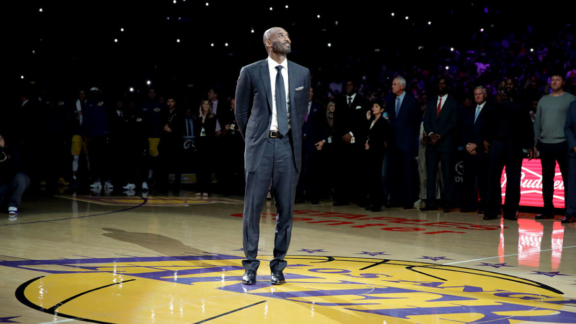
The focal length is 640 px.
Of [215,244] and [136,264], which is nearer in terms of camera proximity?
[136,264]

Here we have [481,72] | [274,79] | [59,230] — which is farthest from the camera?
[481,72]

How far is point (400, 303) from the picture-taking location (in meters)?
3.62

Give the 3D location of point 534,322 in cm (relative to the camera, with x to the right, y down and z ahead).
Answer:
(125, 81, 326)

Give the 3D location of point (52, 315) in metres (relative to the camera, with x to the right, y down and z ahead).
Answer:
(-1.19, 0.77, 3.24)

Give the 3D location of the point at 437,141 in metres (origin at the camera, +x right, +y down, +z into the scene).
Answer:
(2.21, -0.31, 9.53)

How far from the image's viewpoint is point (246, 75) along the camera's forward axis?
4301 millimetres

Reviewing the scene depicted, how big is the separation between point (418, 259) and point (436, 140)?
444 cm

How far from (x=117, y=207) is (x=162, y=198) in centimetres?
180

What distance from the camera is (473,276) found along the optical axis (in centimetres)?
457

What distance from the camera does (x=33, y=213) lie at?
8.52 metres

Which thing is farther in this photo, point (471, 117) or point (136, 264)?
point (471, 117)

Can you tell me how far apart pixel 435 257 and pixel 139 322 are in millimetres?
3086

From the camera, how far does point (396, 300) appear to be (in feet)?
12.2

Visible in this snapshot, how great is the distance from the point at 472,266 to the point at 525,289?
0.89 m

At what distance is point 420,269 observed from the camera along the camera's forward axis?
4.86m

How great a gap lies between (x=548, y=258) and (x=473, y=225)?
238cm

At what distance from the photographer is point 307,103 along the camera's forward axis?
443 centimetres

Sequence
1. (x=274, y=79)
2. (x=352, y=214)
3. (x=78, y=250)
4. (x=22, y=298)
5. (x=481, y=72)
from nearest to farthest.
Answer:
(x=22, y=298) < (x=274, y=79) < (x=78, y=250) < (x=352, y=214) < (x=481, y=72)

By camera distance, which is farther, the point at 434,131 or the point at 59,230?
the point at 434,131

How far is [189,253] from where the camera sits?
548 cm

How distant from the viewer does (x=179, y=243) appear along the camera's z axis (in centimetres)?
608

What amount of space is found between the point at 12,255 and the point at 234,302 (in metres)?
2.52
